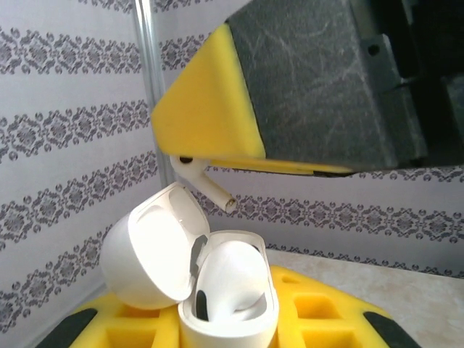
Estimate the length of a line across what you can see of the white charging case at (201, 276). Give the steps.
True span: about 3.7 cm
Edge pixels: (123, 217), (274, 331)
Span in the image = sqrt((274 - 123)^2 + (331 - 217)^2) = 189 px
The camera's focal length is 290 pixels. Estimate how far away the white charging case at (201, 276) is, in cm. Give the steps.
Depth = focal length * true span / span in the image = 290 * 3.7 / 189 = 5.7 cm
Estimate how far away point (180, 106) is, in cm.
8.4
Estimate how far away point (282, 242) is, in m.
0.748
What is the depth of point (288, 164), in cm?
7.8
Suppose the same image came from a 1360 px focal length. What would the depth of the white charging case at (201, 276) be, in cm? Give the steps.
Depth = focal length * true span / span in the image = 1360 * 3.7 / 189 = 26.6 cm
